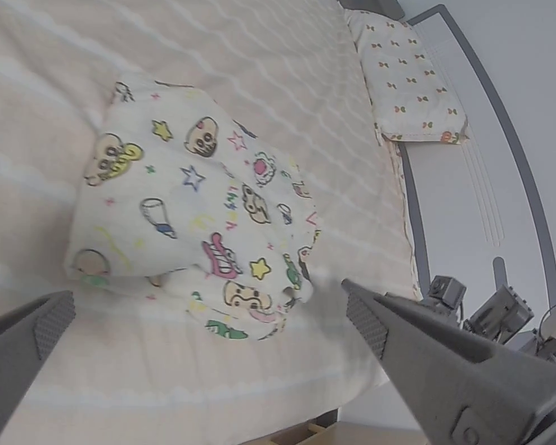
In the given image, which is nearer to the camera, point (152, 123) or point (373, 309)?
point (373, 309)

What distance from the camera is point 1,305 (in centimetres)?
14.4

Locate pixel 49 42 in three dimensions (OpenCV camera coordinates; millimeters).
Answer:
(-206, -158, 177)

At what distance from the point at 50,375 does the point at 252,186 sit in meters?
0.26

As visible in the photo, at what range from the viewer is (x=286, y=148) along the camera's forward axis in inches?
18.23

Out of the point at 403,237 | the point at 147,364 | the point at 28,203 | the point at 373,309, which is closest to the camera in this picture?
the point at 373,309

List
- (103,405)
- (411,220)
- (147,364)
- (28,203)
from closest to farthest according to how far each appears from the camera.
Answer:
(28,203) < (103,405) < (147,364) < (411,220)

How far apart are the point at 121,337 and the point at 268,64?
0.47 meters

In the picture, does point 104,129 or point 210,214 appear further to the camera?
point 210,214

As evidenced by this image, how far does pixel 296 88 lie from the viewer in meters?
0.54

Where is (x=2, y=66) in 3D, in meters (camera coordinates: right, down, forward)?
(-0.220, -0.117, 0.144)

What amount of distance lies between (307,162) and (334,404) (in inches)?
16.28

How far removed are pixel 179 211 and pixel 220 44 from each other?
0.965 feet

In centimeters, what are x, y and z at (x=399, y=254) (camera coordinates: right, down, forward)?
(35.2, 9.9, 86.0)

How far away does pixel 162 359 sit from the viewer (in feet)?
0.80

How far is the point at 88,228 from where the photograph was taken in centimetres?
17.9

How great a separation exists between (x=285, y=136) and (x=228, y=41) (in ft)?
0.59

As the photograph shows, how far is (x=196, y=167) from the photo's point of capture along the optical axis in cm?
25.1

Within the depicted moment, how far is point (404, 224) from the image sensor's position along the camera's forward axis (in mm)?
973

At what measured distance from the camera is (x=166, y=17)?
29.7cm

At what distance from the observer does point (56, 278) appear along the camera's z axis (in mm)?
179

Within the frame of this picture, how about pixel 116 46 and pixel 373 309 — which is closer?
pixel 373 309
